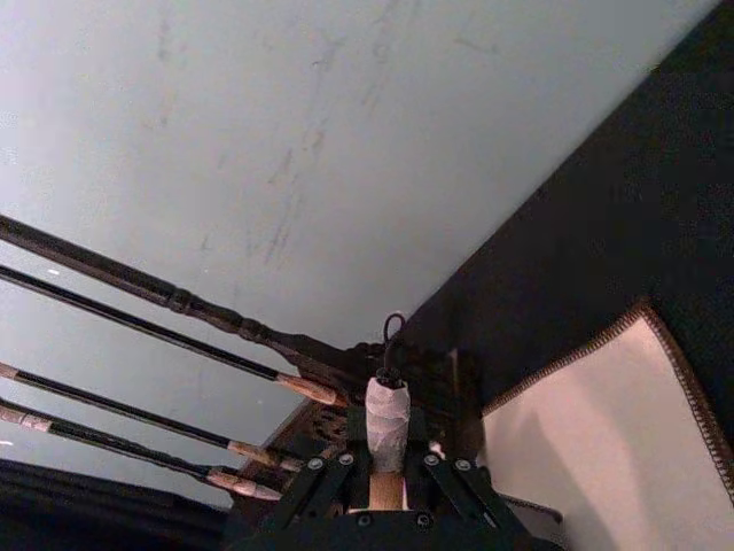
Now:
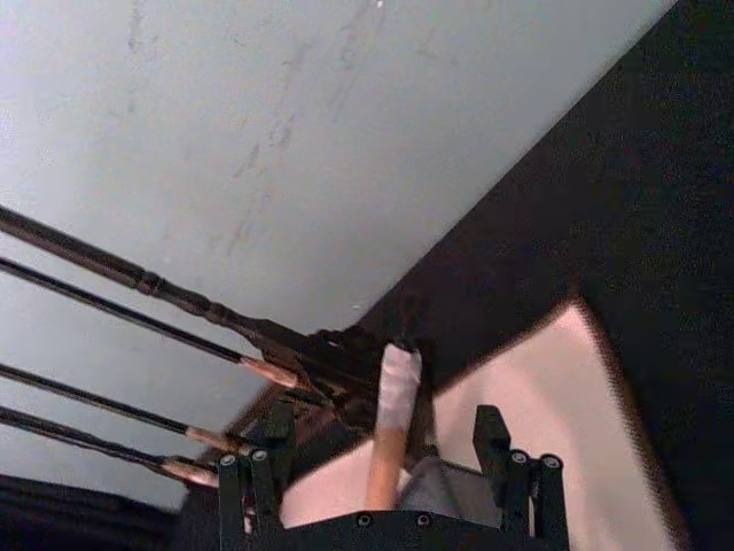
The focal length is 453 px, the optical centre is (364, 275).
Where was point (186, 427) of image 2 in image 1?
[228, 441]
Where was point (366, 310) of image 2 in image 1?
[408, 315]
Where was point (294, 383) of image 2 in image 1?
[332, 401]
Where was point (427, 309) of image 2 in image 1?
[473, 316]
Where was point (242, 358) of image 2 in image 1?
[278, 375]
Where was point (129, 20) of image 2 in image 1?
[156, 30]
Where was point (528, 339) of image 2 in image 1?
[588, 353]
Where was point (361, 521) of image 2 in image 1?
on the gripper
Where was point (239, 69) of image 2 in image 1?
[268, 73]
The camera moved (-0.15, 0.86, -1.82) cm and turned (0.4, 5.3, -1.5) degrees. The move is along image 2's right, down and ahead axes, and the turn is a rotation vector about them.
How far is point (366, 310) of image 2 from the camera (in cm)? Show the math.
Same point in image 1: (408, 315)
Lens distortion: small
Without the rotation = (408, 315) rotated by (-0.4, -5.3, 1.5) degrees = (365, 319)
Parallax in y = 319 - 310 = 9 px, too small to triangulate
Depth ≈ 50.9 cm
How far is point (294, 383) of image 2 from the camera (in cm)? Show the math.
Same point in image 1: (332, 401)
Lens distortion: small
Without the rotation = (332, 401) rotated by (-0.4, -5.3, 1.5) degrees = (286, 404)
Parallax in y = 404 - 383 = 21 px
Pixels from centre = 404 - 275 = 129 px
Depth = (focal length × move down - pixels from centre × move ahead) / parallax = (453 × 0.86 - 129 × (-1.82)) / 21 = (389.58 - (-234.78)) / 21 = 624.36 / 21 = 29.7 cm
